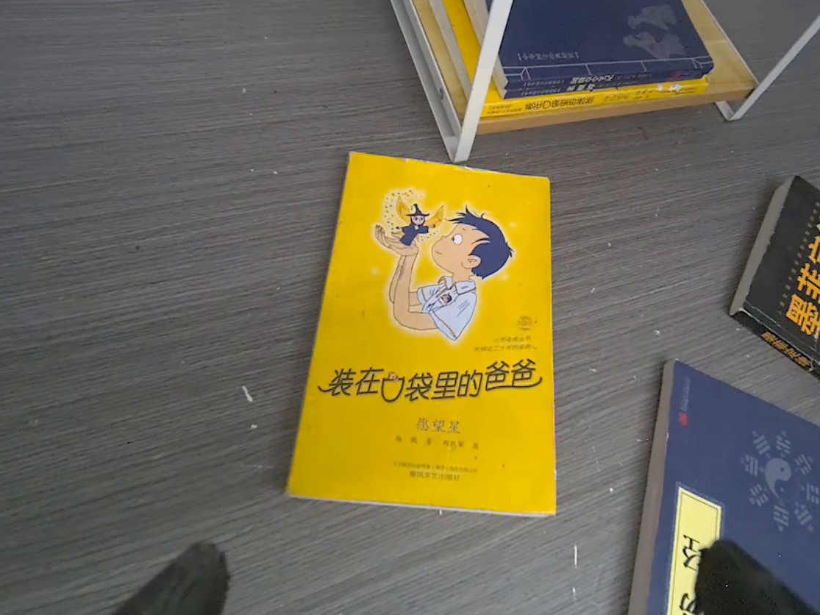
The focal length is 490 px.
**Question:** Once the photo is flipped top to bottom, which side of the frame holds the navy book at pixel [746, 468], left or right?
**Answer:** Right

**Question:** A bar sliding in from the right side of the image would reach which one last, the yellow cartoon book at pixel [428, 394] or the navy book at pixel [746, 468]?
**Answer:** The yellow cartoon book

